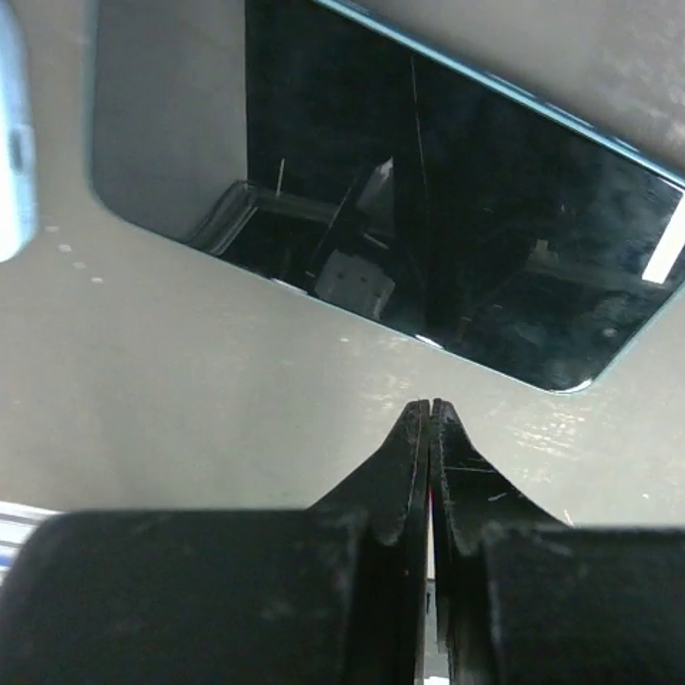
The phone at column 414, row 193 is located 57 mm from the end effector's fingertips.
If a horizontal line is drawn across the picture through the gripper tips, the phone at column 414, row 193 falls above it.
